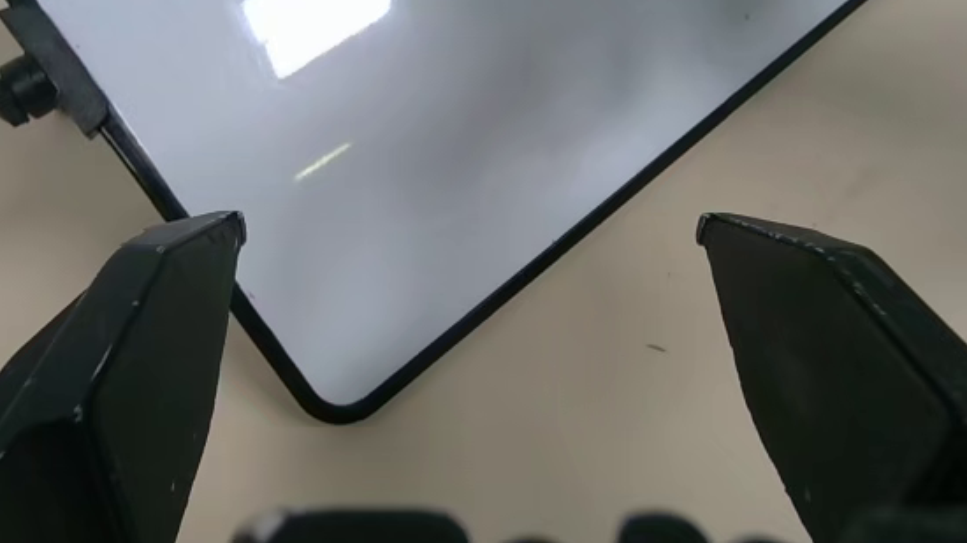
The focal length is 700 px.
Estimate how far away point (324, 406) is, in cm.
15.9
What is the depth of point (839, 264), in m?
0.075
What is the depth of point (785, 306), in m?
0.083
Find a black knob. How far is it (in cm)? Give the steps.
Position in the image: (18, 85)
Endpoints: (0, 67), (37, 116)
Span in the image = √((37 − 0)² + (116 − 67)²) = 61 px
Actual span ≈ 1.2 cm
Distance = focal length × actual span / span in the image = 700 × 1.2 / 61 = 13.8 cm
